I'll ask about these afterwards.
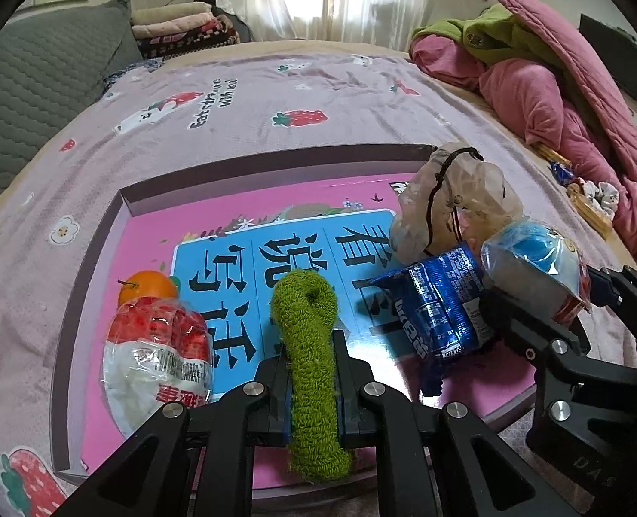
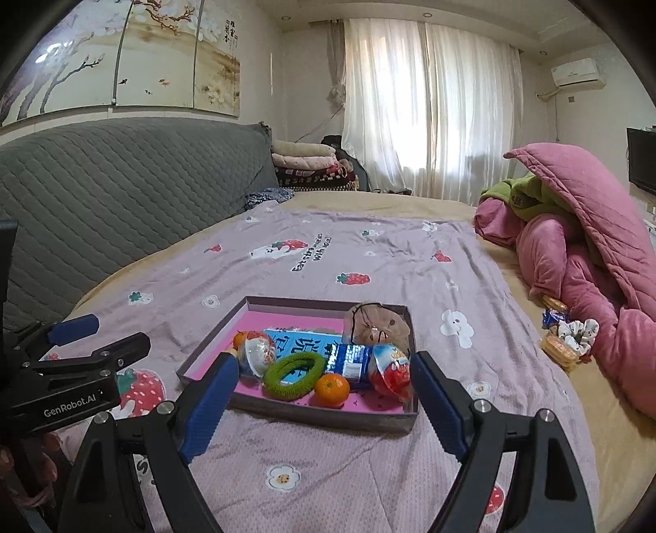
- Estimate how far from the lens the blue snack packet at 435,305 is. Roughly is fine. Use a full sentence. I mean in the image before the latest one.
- In camera coordinates, the blue snack packet at 435,305 has a depth of 111 mm.
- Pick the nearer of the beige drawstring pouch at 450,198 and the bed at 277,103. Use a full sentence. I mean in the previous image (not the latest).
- Looking at the beige drawstring pouch at 450,198 and the bed at 277,103, what sits nearer the lens is the beige drawstring pouch.
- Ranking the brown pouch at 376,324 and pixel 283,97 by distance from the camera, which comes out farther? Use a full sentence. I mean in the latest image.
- Checking the brown pouch at 376,324 against pixel 283,97, the farther from the camera turns out to be pixel 283,97.
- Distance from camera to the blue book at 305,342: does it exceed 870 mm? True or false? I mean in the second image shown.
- false
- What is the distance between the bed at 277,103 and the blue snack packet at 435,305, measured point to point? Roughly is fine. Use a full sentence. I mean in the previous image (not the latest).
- The 3D distance between the bed at 277,103 and the blue snack packet at 435,305 comes to 373 mm.
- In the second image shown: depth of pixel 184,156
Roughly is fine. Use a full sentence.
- Seen from the camera, pixel 184,156 lies at a depth of 898 mm.
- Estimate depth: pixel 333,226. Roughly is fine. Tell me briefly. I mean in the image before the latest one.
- The distance between the lens and pixel 333,226 is 186 mm.
